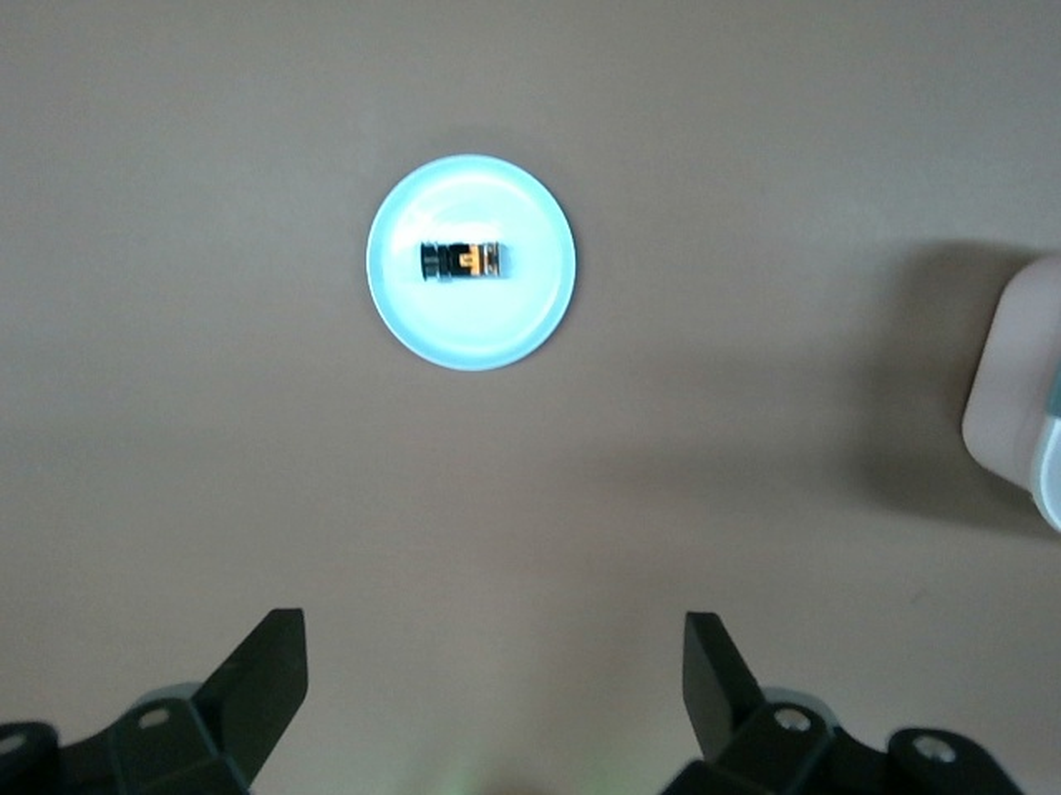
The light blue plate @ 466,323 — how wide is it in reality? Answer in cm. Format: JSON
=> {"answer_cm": 18.3}
